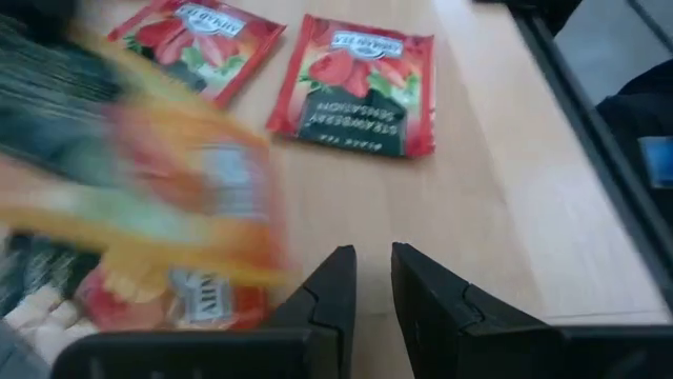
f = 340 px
Width across the red strawberry packet at (355, 98), please. In m, please. Format: JSON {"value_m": 0.065}
How much distance separates the camera from the red strawberry packet at (355, 98), in m? Format: JSON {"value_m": 0.142}
